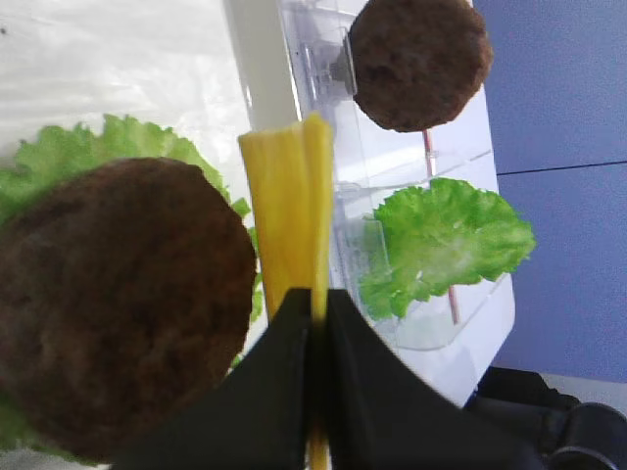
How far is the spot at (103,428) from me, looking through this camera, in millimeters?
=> 134
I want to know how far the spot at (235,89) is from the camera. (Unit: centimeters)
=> 24.4
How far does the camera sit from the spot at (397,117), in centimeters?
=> 30.7
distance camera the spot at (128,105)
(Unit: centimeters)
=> 19.7
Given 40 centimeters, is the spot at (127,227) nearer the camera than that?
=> yes
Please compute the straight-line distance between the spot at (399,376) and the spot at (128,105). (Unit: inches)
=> 6.5
